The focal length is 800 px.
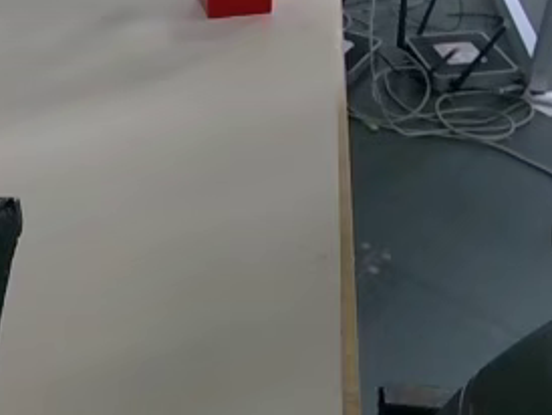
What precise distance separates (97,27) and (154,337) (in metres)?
0.193

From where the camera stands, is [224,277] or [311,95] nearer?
[224,277]

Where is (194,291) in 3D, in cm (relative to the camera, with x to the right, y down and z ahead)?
(-2.3, 2.3, 22.3)

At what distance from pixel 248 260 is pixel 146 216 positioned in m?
0.038

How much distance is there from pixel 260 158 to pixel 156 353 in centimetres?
9.4

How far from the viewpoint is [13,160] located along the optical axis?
0.270 meters

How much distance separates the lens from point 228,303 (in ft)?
0.721

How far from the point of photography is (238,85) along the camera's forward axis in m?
0.315

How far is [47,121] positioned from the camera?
29.1 cm

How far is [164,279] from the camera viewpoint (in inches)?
8.90

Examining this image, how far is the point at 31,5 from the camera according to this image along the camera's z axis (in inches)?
14.67

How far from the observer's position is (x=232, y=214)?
0.251 meters

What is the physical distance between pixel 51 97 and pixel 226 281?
0.410ft

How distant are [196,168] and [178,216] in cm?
2.7

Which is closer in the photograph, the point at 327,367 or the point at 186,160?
the point at 327,367

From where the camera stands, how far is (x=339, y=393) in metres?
0.197

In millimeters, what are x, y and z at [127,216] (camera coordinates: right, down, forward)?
(-47, 3, 248)

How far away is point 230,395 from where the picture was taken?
19.5cm

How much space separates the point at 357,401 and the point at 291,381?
0.017m

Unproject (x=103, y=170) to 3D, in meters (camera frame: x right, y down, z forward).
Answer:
(-0.059, -0.013, 0.267)

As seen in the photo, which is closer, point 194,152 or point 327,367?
point 327,367
